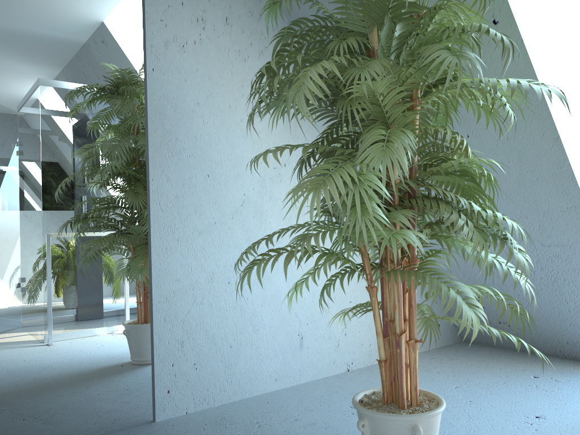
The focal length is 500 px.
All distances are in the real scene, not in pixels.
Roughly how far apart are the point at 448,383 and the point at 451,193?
1494 millimetres

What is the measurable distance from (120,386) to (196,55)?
1.51 metres

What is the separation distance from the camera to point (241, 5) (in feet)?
8.30

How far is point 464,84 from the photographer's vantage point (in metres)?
1.44

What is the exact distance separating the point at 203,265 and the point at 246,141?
651mm

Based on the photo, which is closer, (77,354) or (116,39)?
(77,354)

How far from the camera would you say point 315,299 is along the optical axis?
273 centimetres

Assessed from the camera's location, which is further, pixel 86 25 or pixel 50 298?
pixel 86 25

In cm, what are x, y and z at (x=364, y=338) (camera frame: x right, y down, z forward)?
(44, 71, 294)

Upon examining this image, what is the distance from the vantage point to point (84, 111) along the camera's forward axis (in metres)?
2.06

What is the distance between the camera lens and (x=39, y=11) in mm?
1978

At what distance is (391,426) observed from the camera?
4.75 ft

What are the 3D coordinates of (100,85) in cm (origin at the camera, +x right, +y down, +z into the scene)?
(-79, -55, 211)

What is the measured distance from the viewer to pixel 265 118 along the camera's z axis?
2.59 metres

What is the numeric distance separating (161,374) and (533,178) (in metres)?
1.91

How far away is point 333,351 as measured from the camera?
279 centimetres

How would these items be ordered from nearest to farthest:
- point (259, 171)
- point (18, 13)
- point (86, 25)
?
point (18, 13)
point (86, 25)
point (259, 171)

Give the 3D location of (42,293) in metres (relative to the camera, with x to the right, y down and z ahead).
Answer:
(-0.95, 0.29, 1.93)

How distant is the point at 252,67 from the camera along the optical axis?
8.38 feet

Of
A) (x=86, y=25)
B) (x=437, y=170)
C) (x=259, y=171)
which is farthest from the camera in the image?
(x=259, y=171)

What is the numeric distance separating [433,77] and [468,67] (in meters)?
0.34

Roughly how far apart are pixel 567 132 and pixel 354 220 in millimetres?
1505

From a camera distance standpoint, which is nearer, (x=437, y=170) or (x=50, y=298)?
(x=437, y=170)
